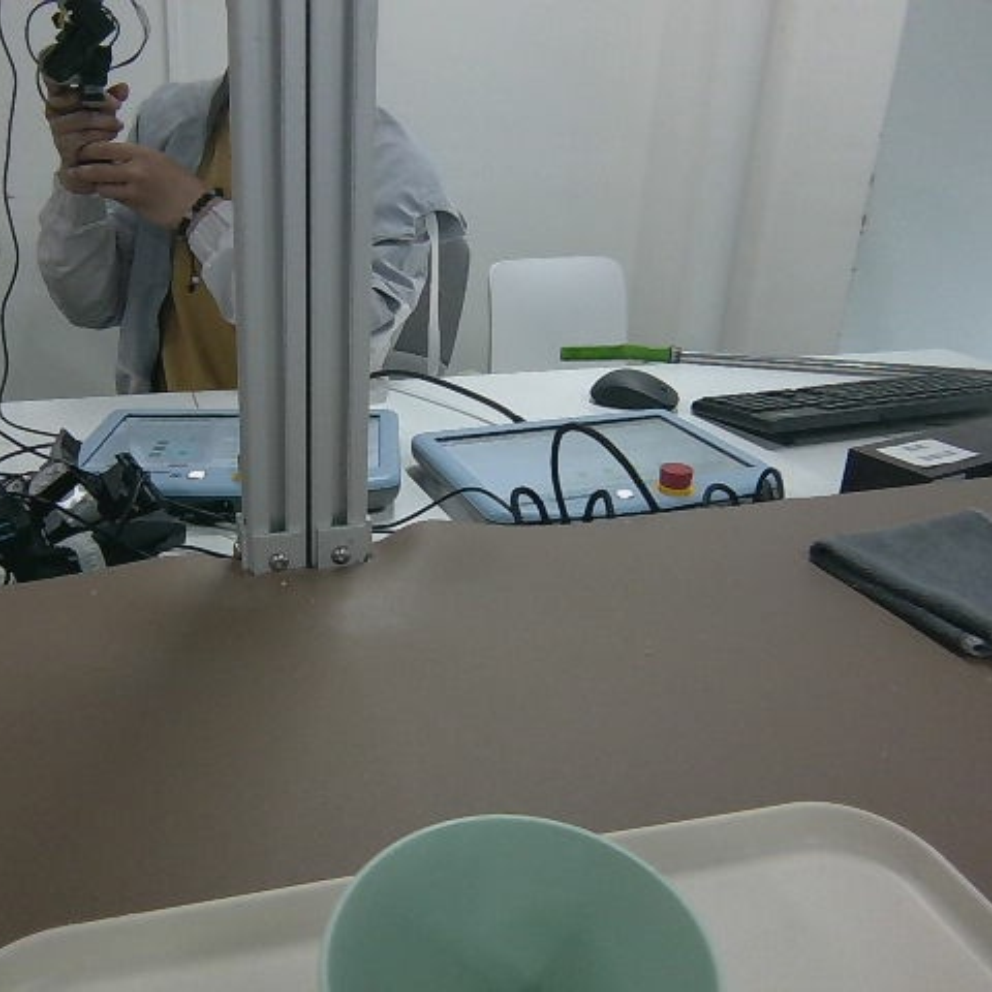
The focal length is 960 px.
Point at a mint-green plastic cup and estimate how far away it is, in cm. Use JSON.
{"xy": [482, 904], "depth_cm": 22.9}
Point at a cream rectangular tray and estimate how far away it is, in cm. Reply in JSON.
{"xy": [823, 897], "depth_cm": 30.9}
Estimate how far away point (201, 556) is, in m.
0.516
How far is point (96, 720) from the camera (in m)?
0.383
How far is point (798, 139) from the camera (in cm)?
221.2
